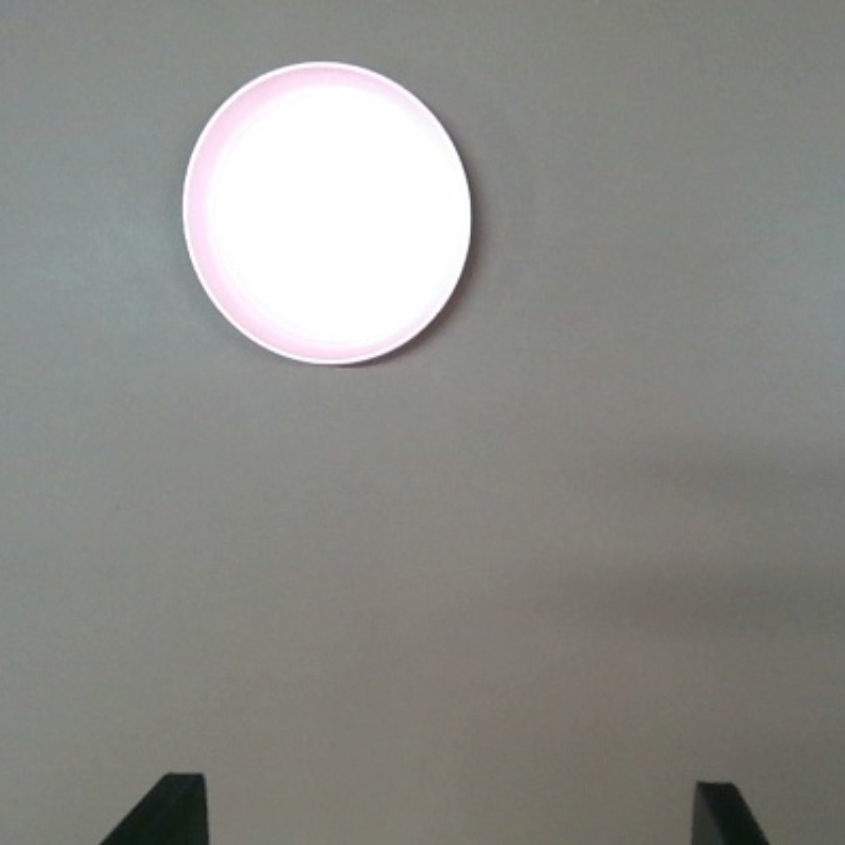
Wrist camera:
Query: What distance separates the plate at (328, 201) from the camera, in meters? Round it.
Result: 0.58
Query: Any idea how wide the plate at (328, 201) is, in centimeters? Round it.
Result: 20
